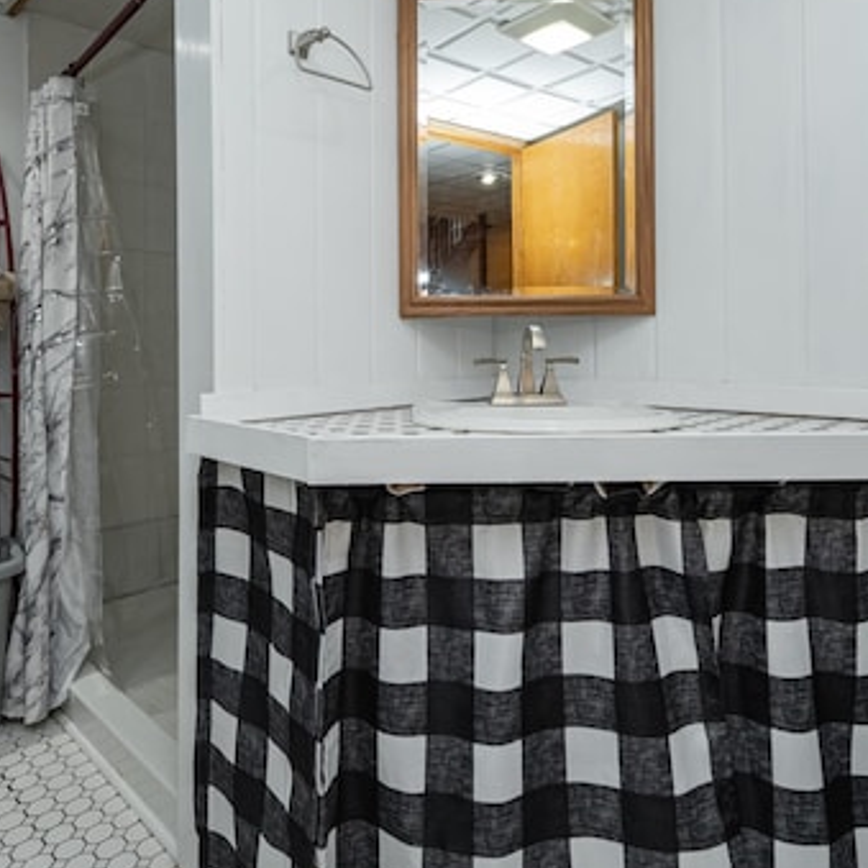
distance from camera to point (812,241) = 1.41 m
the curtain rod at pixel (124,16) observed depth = 1.74 m
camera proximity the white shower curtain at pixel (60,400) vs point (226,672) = point (226,672)
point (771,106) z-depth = 1.45 m
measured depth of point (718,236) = 1.52 m
